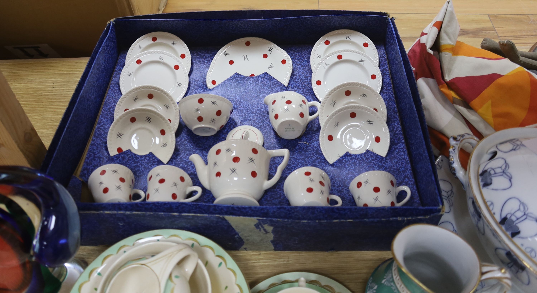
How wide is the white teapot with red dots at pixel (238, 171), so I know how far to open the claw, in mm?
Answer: 104
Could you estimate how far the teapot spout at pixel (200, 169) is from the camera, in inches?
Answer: 21.0
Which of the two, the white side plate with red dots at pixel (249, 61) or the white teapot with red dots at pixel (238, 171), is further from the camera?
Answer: white side plate with red dots
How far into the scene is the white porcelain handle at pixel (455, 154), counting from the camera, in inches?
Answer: 18.3
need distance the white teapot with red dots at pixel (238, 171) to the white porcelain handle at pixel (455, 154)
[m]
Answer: 0.241
